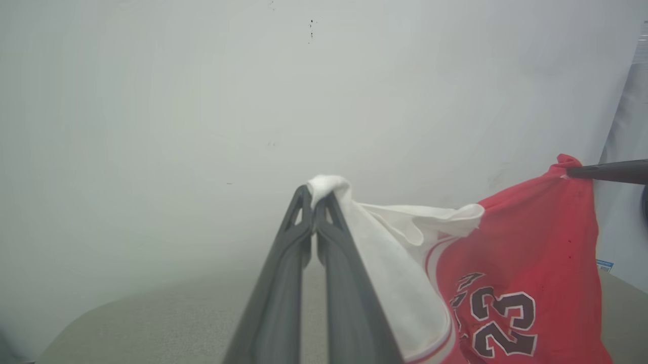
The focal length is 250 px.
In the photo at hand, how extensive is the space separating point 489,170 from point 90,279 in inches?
44.73

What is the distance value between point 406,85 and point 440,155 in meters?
0.222

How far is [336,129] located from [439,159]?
317 mm

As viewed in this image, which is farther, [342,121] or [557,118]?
[557,118]

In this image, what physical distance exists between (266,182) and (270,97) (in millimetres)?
204

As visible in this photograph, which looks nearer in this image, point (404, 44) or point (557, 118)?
point (404, 44)

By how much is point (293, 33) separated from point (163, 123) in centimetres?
34.3

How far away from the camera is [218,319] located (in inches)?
16.04

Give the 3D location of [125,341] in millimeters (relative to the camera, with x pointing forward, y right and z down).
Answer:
(366, -308, 264)

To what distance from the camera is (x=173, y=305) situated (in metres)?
0.442

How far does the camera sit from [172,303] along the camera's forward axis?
17.59 inches

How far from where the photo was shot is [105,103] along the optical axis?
1.623 feet

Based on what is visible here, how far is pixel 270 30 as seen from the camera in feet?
1.713

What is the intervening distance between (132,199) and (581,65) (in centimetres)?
131.3

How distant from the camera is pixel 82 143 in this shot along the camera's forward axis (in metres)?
0.504

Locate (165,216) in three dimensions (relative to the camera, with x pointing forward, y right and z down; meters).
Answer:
(0.581, -0.373, 0.101)

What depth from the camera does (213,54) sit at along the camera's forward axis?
0.513 metres

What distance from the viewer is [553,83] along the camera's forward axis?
70.8 cm

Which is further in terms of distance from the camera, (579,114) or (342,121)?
(579,114)

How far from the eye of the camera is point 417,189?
710mm

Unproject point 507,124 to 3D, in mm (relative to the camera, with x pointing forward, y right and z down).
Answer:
(714, 547, -148)
